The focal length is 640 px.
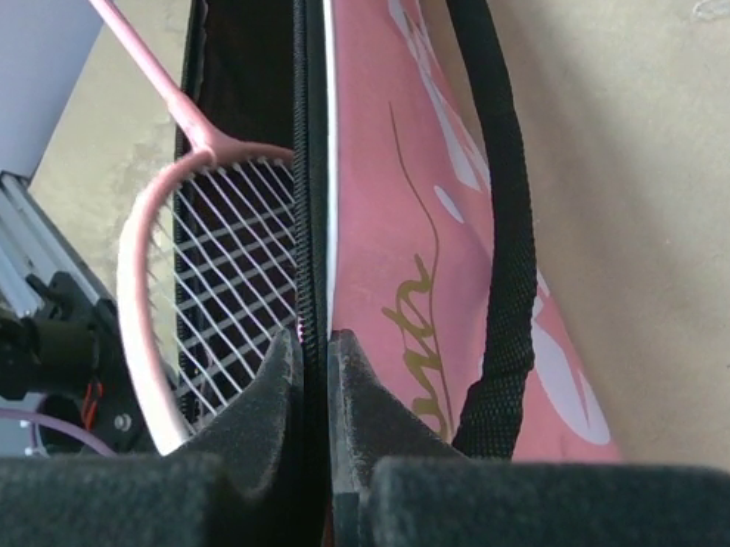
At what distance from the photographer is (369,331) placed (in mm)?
147

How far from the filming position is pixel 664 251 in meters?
0.32

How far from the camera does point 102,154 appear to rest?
0.60m

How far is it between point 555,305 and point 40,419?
0.44 metres

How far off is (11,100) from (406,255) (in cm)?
65.8

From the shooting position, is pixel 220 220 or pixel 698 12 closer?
pixel 220 220

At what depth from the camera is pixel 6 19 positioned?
0.62 m

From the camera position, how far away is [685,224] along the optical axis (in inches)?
12.40

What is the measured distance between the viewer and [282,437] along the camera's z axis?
3.35 inches

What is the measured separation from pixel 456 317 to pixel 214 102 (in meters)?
0.12

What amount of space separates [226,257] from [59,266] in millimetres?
473

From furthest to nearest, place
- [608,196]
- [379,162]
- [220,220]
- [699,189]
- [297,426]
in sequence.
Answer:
[608,196], [699,189], [220,220], [379,162], [297,426]

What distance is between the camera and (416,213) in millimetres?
179

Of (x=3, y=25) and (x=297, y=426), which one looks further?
(x=3, y=25)

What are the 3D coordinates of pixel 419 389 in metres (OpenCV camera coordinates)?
(0.013, 0.029, 0.161)

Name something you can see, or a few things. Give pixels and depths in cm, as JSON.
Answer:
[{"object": "pink racket", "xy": [205, 260], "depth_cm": 21.0}]

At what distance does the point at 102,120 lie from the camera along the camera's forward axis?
0.61 metres

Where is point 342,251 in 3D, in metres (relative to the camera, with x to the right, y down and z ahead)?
(-0.005, -0.005, 0.143)
